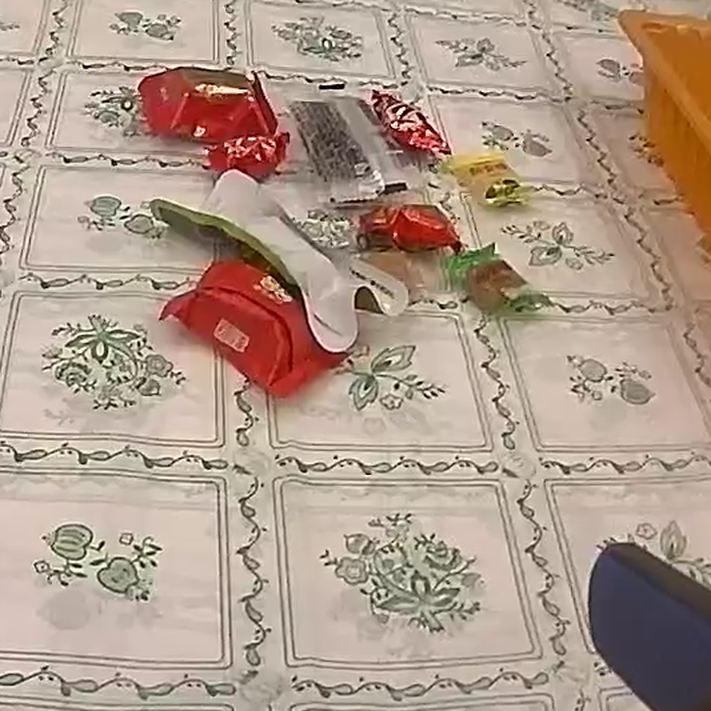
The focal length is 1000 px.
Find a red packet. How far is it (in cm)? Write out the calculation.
Location: (235, 304)
Opposite edges: (198, 282), (321, 371)
Apparent size = sqrt((321 - 198)**2 + (371 - 282)**2) = 152 px
Real size ~ 5.8 cm
Depth = focal length * real size / apparent size = 1000 * 5.8 / 152 = 38.2 cm
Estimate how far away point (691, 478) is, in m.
0.368
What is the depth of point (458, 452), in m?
0.367
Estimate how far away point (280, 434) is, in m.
0.365
